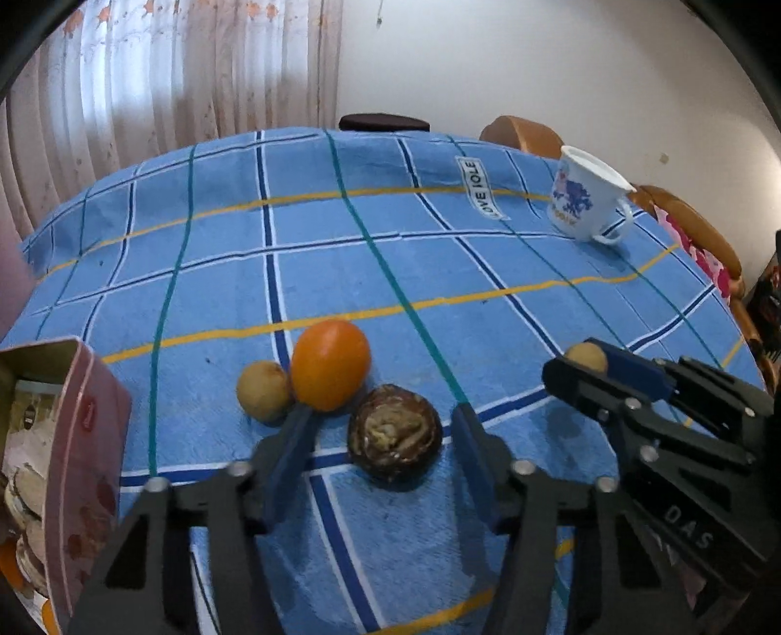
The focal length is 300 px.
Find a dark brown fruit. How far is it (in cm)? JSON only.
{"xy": [394, 436], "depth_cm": 10.5}
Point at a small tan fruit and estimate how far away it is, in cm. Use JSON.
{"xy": [264, 390], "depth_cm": 11.5}
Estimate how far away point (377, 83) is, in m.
1.703
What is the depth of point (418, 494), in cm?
11.1
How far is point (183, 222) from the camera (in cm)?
22.7
